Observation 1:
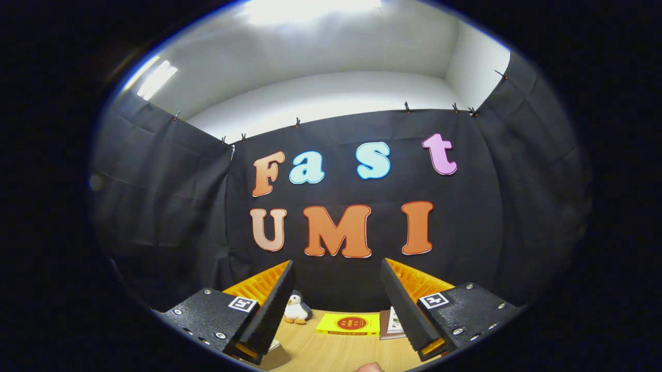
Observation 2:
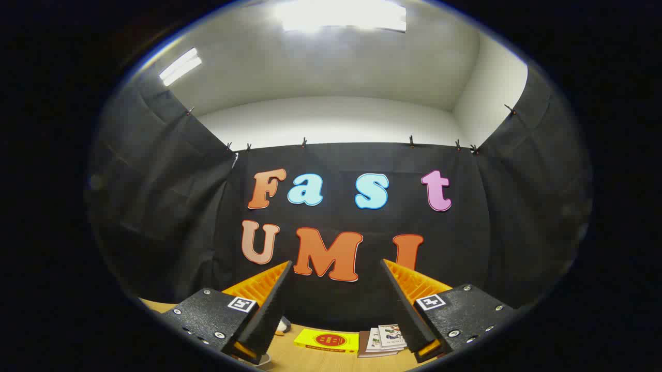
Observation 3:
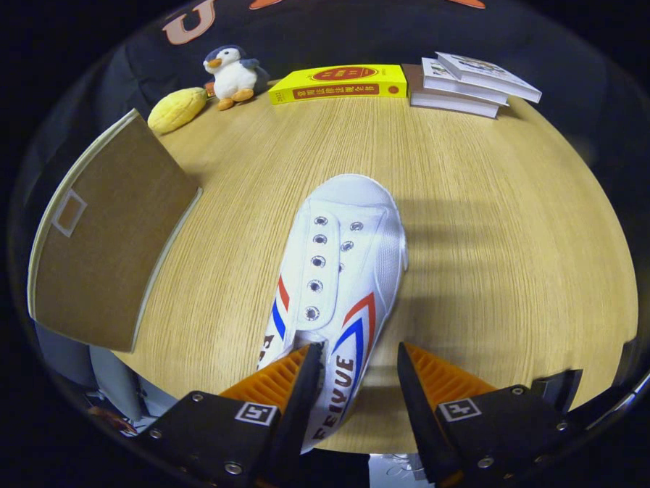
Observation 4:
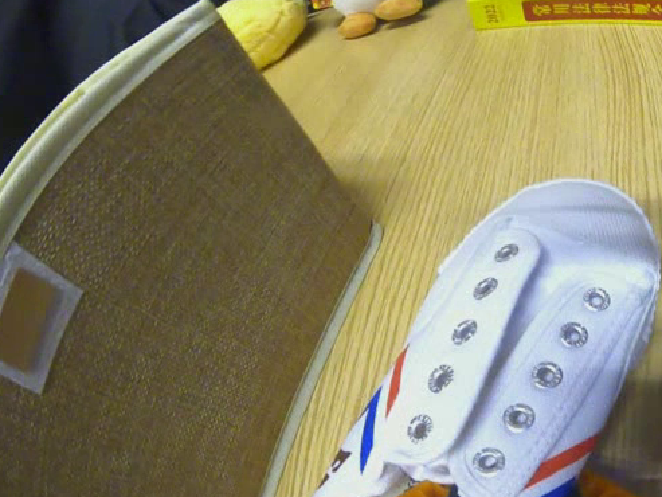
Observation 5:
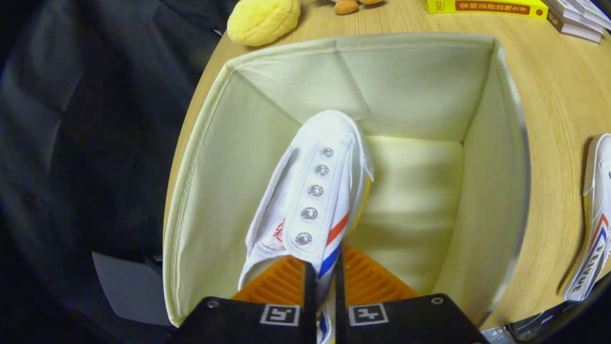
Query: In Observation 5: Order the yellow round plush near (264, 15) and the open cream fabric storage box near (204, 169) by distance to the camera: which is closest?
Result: the open cream fabric storage box
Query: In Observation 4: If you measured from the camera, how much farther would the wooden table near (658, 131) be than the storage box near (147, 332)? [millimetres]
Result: approximately 56 mm
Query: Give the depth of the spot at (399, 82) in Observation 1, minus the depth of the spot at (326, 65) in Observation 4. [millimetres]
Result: 1146 mm
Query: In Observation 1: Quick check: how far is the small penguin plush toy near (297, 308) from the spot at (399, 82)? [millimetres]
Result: approximately 2638 mm
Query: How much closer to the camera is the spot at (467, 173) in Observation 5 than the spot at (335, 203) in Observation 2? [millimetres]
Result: 823 mm
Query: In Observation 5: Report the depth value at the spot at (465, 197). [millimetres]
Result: approximately 173 mm
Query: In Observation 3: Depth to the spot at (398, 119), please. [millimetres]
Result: approximately 307 mm
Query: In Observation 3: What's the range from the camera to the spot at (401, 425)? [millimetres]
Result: approximately 123 mm
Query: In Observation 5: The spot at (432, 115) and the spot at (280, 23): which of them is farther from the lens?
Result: the spot at (280, 23)
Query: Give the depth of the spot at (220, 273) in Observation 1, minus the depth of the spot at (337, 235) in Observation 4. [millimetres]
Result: 675 mm
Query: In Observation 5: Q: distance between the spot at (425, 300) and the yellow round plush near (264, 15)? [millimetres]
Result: approximately 494 mm
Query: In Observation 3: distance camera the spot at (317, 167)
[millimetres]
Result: approximately 273 mm
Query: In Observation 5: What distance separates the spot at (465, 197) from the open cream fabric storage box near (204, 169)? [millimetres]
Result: approximately 224 mm
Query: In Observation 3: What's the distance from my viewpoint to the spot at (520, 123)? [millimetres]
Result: approximately 276 mm
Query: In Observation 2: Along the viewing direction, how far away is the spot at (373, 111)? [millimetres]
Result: approximately 1934 mm
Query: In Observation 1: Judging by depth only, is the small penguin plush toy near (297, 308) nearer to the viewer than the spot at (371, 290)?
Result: yes
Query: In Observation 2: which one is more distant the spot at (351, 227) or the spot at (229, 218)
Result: the spot at (229, 218)
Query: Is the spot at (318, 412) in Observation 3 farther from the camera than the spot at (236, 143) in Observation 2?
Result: no
